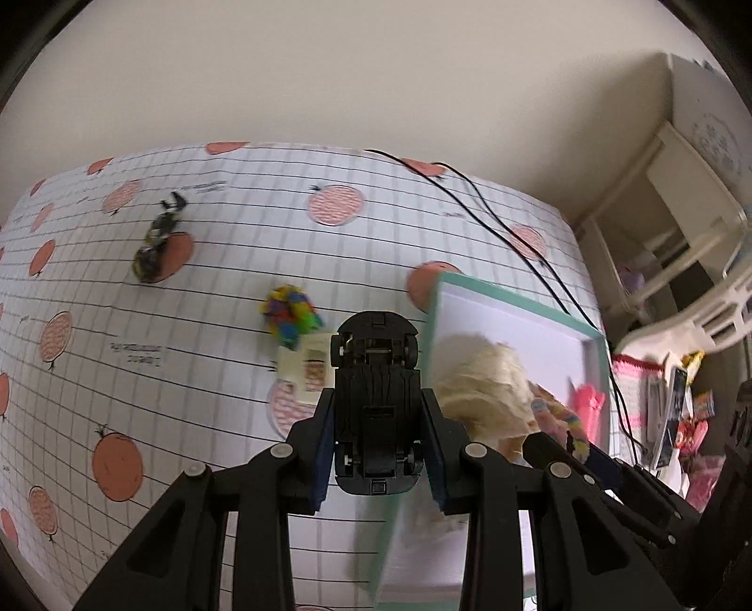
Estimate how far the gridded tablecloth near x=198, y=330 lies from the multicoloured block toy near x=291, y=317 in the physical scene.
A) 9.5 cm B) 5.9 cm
A)
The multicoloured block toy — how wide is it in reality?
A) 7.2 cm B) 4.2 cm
B)
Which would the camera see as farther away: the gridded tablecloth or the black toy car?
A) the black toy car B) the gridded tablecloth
B)
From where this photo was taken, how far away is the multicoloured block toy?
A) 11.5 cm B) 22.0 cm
B)
